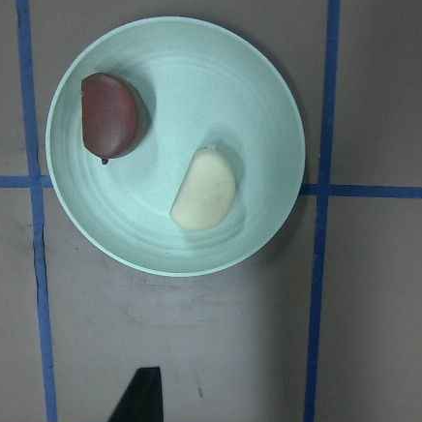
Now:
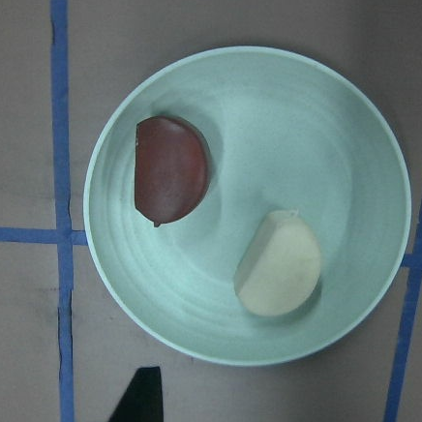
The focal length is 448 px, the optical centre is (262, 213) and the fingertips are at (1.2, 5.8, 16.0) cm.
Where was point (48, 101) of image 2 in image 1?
[17, 71]
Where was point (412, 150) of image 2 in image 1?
[309, 99]
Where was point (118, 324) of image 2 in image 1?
[83, 253]
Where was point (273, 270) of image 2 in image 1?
[196, 192]
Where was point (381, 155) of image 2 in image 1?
[279, 100]
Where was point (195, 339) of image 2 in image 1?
[145, 259]
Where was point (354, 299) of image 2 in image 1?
[270, 219]
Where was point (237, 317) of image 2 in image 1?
[178, 241]
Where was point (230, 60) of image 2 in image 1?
[154, 29]
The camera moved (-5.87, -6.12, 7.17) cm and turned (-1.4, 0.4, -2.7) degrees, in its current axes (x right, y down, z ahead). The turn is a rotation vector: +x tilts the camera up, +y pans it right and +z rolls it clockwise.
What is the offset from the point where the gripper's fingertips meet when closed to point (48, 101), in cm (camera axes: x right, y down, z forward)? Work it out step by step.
Same point in image 1: (17, 71)
Lens distortion: small
Without the rotation = (17, 71) rotated by (1.4, -0.4, 2.7) degrees = (18, 47)
Shift in y = 47 − 101 = -54 px
Pixels from centre = 47 − 213 = -166 px
Depth = (focal length × move down − pixels from centre × move ahead) ÷ shift = (448 × (-6.12) − (-166) × 7.17) ÷ (-54) = (-2741.76 − (-1190.22)) ÷ (-54) = -1551.54 ÷ (-54) = 28.7 cm
Right of the camera = (x − centre x) × depth ÷ focal length = (48 − 262) × 28.7 ÷ 448 = -13.7 cm
Down from the camera = (y − centre y) × depth ÷ focal length = (101 − 213) × 28.7 ÷ 448 = -7.2 cm
Offset = (right, down, depth) − fingertips = (-13.7, -7.2, 28.7) − (1.2, 5.8, 16.0) = (-14.9, -13.0, 12.7) cm
Would closing now pinch that exact spot? no
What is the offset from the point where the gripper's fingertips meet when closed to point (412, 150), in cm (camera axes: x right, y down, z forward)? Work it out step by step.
Same point in image 1: (309, 99)
Lens distortion: small
Without the rotation = (309, 99) rotated by (1.4, -0.4, 2.7) degrees = (312, 90)
Shift in x = 312 − 412 = -100 px
Pixels from centre = 312 − 262 = 50 px
Depth = (focal length × move right − pixels from centre × move ahead) ÷ shift = (448 × (-5.87) − 50 × 7.17) ÷ (-100) = (-2629.76 − 358.5) ÷ (-100) = -2988.26 ÷ (-100) = 29.9 cm
Right of the camera = (x − centre x) × depth ÷ focal length = (412 − 262) × 29.9 ÷ 448 = 10.0 cm
Down from the camera = (y − centre y) × depth ÷ focal length = (150 − 213) × 29.9 ÷ 448 = -4.2 cm
Offset = (right, down, depth) − fingertips = (10.0, -4.2, 29.9) − (1.2, 5.8, 16.0) = (8.8, -10.0, 13.9) cm
Would closing now pinch that exact spot? no
